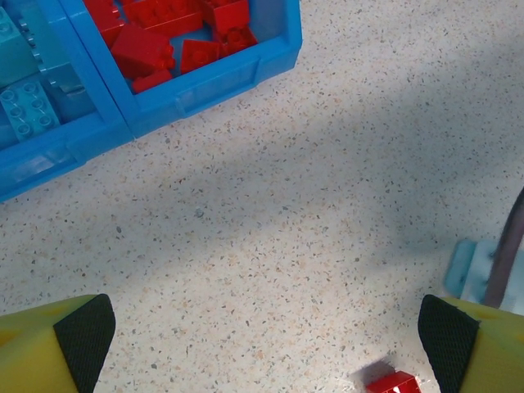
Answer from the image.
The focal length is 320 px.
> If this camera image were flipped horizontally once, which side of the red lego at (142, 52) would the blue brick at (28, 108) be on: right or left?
Right
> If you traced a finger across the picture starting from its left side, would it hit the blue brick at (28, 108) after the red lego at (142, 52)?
No
